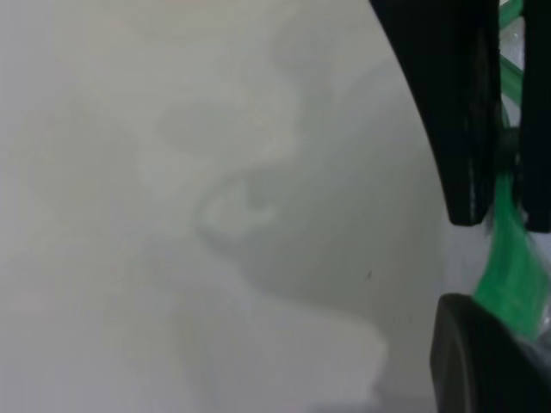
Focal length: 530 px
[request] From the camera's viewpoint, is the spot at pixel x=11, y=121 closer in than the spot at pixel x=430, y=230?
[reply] No.
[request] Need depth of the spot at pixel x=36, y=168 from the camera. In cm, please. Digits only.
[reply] 35.4
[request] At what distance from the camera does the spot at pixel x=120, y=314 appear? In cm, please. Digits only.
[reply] 30.2
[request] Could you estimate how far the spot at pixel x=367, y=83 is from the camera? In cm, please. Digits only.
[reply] 33.4
